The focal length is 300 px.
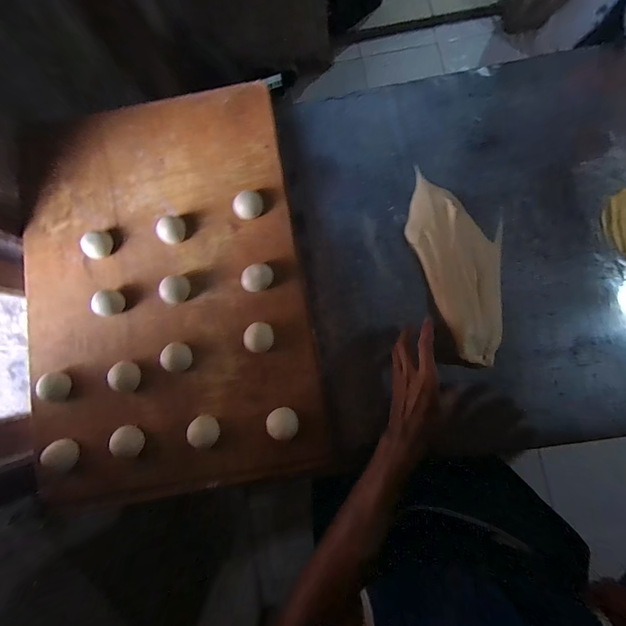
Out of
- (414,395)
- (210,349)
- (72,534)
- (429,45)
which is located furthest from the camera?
(429,45)

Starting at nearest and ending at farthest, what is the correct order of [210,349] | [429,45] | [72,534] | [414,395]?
[414,395] < [210,349] < [72,534] < [429,45]

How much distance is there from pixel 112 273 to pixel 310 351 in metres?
0.335

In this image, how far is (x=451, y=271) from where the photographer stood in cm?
46.4

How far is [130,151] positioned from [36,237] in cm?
21.9

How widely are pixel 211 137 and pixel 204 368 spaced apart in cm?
38.4

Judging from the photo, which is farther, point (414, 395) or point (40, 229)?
point (40, 229)

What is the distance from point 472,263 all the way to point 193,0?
1.653 meters

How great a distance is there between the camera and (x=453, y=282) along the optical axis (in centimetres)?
46.2

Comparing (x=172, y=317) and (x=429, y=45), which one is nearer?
(x=172, y=317)

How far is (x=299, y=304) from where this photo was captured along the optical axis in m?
0.463

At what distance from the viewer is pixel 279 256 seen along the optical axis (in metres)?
0.463

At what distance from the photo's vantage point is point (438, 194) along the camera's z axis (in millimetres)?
487

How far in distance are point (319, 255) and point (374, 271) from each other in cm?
9.3

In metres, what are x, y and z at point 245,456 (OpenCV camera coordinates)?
(-0.101, 0.215, 0.447)

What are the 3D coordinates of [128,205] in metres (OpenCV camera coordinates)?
(-0.306, -0.178, 0.495)

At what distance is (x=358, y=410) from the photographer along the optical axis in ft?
1.478

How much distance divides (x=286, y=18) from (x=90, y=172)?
1.514 meters

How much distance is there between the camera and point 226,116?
0.502m

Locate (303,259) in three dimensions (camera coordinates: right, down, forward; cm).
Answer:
(-1.5, -8.6, 48.1)

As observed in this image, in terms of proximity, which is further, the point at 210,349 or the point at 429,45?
the point at 429,45

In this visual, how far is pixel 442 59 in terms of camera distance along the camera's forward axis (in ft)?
5.447

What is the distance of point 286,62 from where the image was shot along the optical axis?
1552 mm
